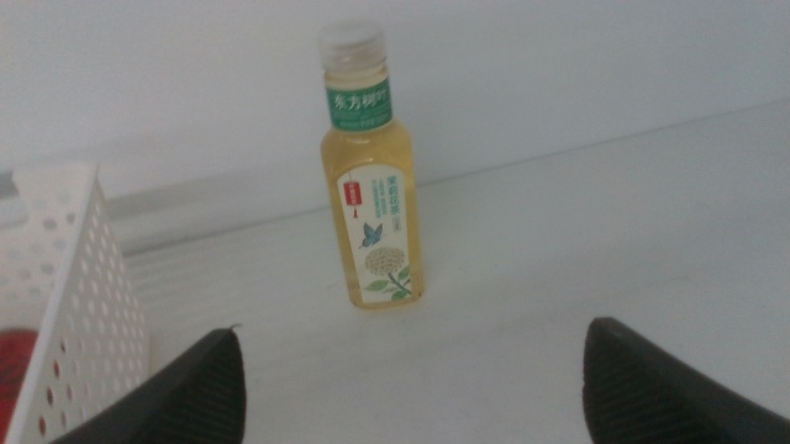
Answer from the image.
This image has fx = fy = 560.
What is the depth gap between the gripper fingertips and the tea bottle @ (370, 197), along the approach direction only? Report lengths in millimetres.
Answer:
255
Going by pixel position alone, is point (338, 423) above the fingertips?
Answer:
no
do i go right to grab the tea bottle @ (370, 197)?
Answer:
no
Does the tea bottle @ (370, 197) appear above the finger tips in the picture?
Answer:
yes
